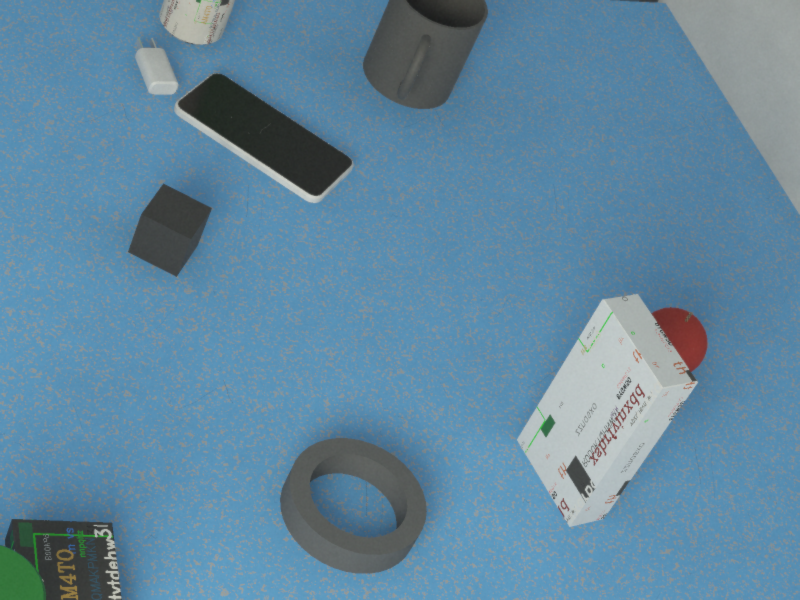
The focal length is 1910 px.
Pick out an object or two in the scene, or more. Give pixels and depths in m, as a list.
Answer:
- block [169,230]: 1.500 m
- box [605,409]: 1.432 m

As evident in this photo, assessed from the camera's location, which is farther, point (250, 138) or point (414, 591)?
point (250, 138)

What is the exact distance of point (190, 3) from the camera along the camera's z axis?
5.571 feet

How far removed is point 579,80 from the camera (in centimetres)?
190.8

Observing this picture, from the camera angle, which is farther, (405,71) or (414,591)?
(405,71)

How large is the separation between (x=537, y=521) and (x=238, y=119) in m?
0.456

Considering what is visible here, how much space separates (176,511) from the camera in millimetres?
1367

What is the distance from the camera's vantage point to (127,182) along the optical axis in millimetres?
1583

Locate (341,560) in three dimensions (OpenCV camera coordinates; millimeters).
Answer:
(-42, 188, 1374)

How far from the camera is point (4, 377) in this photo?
1.397 metres

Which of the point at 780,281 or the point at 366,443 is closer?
the point at 366,443

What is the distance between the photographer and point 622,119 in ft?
6.192

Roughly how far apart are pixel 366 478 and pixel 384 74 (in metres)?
0.472

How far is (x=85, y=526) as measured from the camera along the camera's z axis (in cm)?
129.9

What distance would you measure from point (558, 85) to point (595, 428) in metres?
0.542

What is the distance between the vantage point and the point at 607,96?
190.5cm

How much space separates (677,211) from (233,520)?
63.0cm

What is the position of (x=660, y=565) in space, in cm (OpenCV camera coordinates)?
(20.4, 20.8, 149.4)
